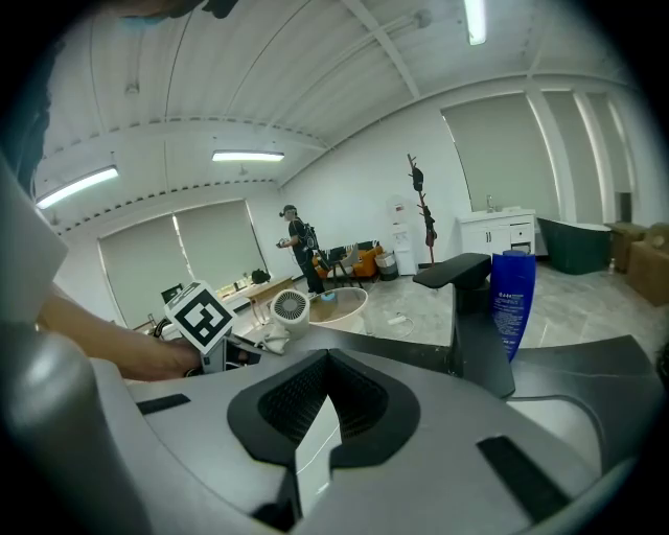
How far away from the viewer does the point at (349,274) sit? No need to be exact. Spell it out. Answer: two hundred sixteen centimetres
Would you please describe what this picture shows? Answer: A wide-angle view from a gripper shows a blue tube held up close, with a bright white room behind it containing a standing person, a white cabinet, a dark green tub and an orange sofa.
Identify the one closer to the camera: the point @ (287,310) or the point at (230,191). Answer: the point @ (287,310)
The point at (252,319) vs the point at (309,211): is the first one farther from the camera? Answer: nope
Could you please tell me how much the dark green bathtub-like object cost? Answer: Sorry, the photo can't show that.
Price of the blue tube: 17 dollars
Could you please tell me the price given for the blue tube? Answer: 17 dollars.
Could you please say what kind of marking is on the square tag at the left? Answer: A black-and-white, blocky marker pattern.
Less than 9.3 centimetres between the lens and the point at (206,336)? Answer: nope
